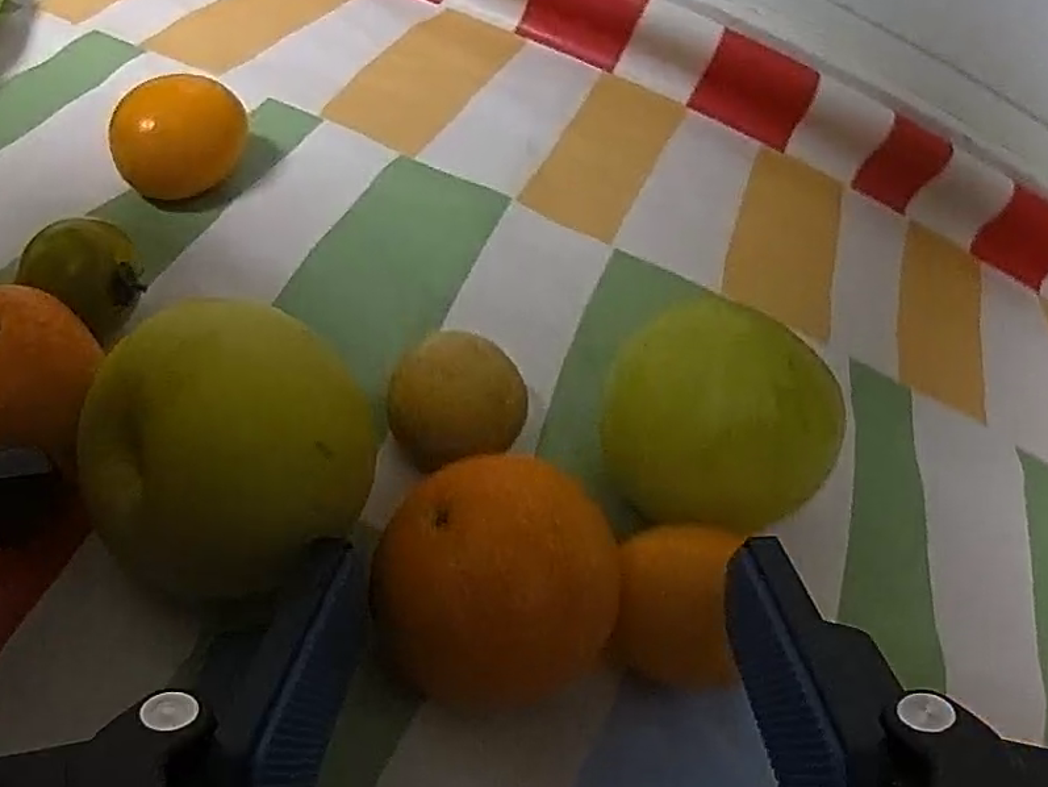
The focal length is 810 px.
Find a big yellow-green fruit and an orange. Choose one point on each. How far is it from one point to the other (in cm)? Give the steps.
Big yellow-green fruit: pixel (230, 449), depth: about 10.7 cm
Orange: pixel (493, 561), depth: about 11.8 cm
Gap in the image plane: about 4.1 cm
Depth gap = 11.8 - 10.7 = 1.1 cm
Straight-line distance = sqrt(gap in the image plane^2 + depth gap^2) = sqrt(4.1^2 + 1.1^2) = 4.2 cm
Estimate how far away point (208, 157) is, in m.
0.186
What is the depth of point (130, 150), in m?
0.180
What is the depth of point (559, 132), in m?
0.273
